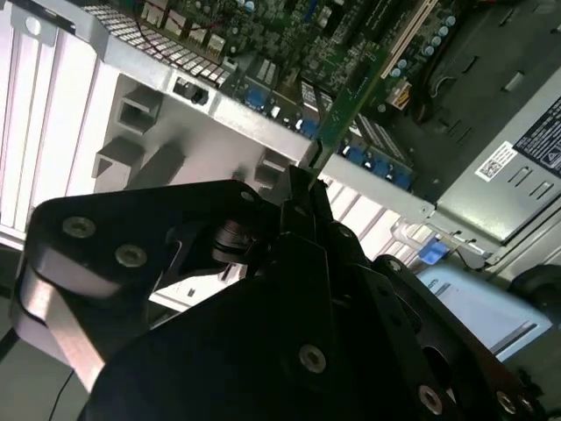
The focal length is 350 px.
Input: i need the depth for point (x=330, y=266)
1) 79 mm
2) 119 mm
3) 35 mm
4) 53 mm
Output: 2)
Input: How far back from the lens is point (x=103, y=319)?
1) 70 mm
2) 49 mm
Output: 1)
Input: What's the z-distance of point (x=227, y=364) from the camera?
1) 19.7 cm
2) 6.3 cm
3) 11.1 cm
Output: 2)
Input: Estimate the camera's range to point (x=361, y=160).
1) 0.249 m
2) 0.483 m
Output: 1)
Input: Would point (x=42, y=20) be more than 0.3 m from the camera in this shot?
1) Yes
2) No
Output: 2)
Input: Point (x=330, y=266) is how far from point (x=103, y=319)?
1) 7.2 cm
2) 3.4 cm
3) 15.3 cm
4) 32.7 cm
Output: 1)
